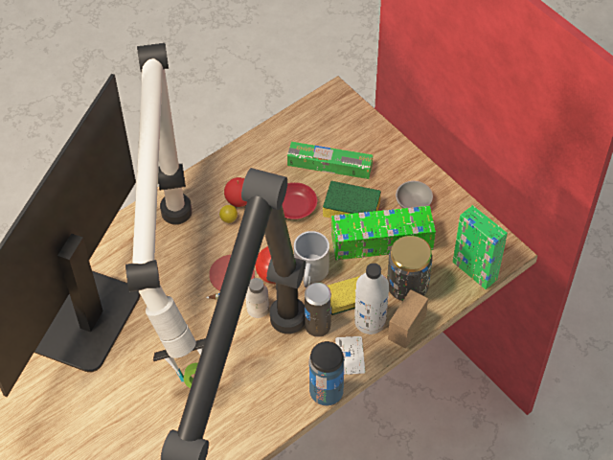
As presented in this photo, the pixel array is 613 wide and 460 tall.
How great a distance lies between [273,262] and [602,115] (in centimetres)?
71.6

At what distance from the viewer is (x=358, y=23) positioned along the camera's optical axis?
4.34 meters

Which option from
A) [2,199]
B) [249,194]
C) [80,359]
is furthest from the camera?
[2,199]

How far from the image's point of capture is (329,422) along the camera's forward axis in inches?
136.20

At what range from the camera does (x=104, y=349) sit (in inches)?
99.64

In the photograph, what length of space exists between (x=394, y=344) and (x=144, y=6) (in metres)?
2.25

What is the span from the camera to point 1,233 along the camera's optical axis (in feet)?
12.59

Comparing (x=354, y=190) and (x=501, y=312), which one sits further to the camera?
(x=501, y=312)

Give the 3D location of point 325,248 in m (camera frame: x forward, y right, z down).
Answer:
(2.621, 0.039, 0.039)

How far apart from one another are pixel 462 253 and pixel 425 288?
109 millimetres

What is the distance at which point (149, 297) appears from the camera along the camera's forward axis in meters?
2.27

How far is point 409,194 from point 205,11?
6.086 feet

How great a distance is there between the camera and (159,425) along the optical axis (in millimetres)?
2443

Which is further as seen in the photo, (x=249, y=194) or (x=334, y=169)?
(x=334, y=169)

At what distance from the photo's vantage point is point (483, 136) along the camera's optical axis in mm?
2855

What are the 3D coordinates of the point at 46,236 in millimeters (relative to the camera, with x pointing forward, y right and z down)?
(2268, -476, 11)

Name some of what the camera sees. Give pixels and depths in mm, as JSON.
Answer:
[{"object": "card", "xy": [351, 354], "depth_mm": 2530}, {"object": "bottle", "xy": [257, 299], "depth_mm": 2526}]

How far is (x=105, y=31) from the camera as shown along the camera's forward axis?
4327 millimetres
